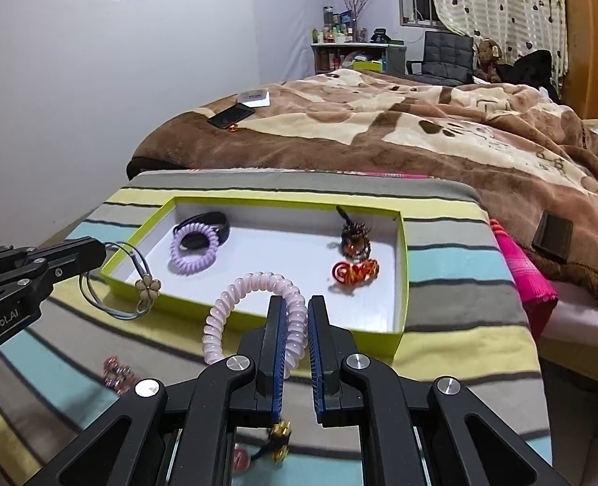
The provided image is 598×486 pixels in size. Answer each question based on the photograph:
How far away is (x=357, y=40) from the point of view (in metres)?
2.181

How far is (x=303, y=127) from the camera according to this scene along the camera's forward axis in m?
0.791

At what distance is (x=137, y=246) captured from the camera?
29.3cm

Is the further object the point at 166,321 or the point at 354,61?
the point at 354,61

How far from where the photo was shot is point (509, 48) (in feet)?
4.855

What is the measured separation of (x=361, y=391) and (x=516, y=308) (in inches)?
9.09

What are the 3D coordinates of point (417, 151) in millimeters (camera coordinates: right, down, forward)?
(279, -211, 626)

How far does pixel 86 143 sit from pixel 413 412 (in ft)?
5.358

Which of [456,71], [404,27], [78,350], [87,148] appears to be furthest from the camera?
[404,27]

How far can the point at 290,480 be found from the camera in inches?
5.33

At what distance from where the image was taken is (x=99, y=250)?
0.153 m

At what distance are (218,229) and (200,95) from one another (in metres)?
1.639

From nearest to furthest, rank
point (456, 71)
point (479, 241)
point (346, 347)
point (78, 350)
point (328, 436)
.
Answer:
point (346, 347) → point (328, 436) → point (78, 350) → point (479, 241) → point (456, 71)

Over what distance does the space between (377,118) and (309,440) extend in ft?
2.775

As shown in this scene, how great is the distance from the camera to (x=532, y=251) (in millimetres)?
372

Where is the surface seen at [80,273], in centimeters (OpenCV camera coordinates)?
(-12.9, 1.9, 13.8)

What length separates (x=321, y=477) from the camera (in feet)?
0.446

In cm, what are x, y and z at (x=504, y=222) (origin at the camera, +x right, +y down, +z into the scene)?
(34.4, -3.1, 40.4)

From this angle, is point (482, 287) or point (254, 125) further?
point (254, 125)

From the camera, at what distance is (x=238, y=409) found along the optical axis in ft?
0.205

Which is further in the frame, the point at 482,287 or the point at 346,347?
the point at 482,287

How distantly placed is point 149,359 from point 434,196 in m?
0.377

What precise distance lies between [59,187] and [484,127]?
1.857 metres
